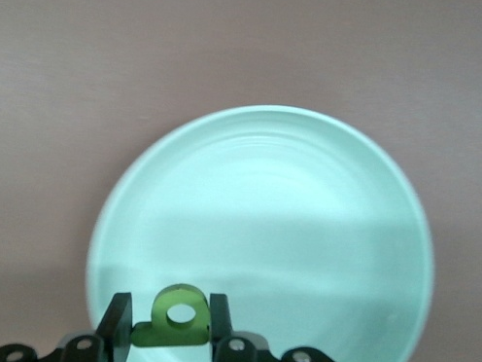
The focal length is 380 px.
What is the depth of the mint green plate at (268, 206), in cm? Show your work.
Real size ≈ 19.3 cm
Opposite edges: (110, 195), (431, 272)
Size in the image = √((431 − 110)² + (272 − 195)²) = 330 px
Distance from the camera = focal length × real size / size in the image = 380 × 19.3 / 330 = 22.2 cm
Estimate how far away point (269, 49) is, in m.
0.235
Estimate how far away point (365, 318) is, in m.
0.237
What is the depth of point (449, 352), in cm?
25.3
